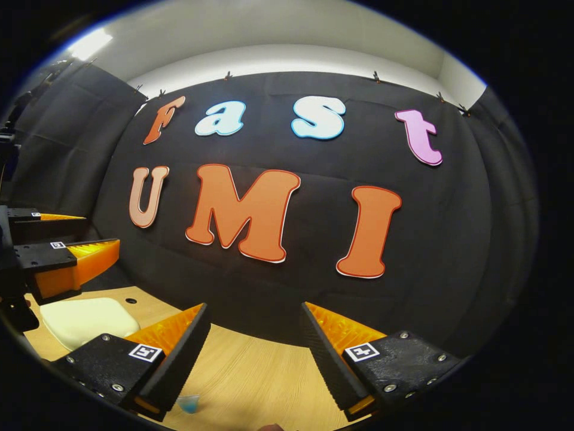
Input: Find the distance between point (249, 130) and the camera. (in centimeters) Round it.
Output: Point (249, 130) sits about 60 cm away.
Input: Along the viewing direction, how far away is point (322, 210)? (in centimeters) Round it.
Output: Close to 52 cm.
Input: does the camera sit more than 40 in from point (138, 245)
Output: no
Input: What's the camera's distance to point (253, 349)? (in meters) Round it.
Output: I'd estimate 0.50 m.
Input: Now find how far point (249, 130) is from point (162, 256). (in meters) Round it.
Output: About 0.62 m apart.
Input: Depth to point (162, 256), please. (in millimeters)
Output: About 601 mm from the camera.
